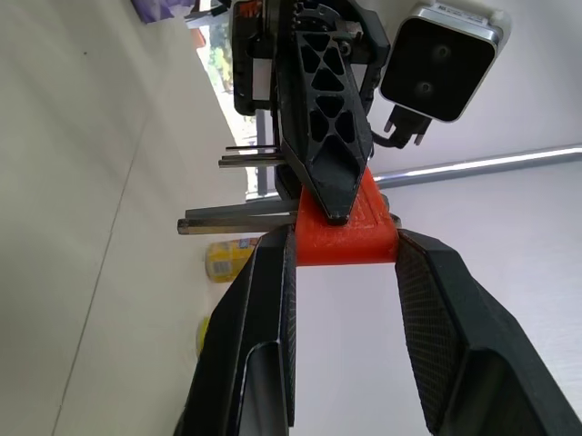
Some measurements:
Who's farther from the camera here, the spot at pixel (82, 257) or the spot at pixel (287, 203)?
the spot at pixel (82, 257)
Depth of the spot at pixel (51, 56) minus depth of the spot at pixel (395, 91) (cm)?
around 14.1 cm
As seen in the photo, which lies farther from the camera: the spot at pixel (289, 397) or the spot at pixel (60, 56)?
the spot at pixel (60, 56)
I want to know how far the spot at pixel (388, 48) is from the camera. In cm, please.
around 13.9 cm
